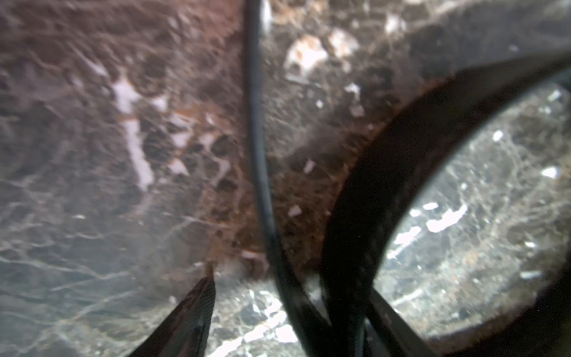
<question>Distance of point (241, 81) from camera < 0.036m?</question>
<answer>no</answer>
<question>Give the depth of point (273, 262) relative to the camera.</question>
<answer>0.096m</answer>
<question>Camera-to-point (129, 291) range?</question>
<answer>0.092m</answer>
<question>Give the depth of point (189, 339) relative to the camera.</question>
<answer>0.076m</answer>
<question>what is distance of point (146, 147) to the camera</question>
<answer>0.077m</answer>
<question>How far would I have to move to get from point (189, 339) to point (146, 147) in a straight line?</question>
<answer>0.071m</answer>
<question>What's the depth to point (275, 169)?</question>
<answer>0.085m</answer>
<question>Tell me the distance between the camera and point (222, 205).</question>
<answer>0.086m</answer>
